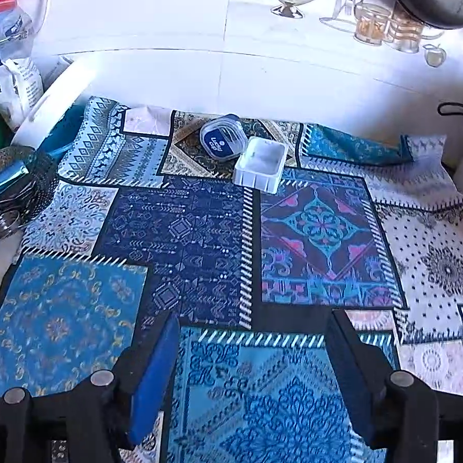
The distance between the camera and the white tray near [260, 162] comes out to 50.2cm.
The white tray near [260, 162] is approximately 7.4cm in width.
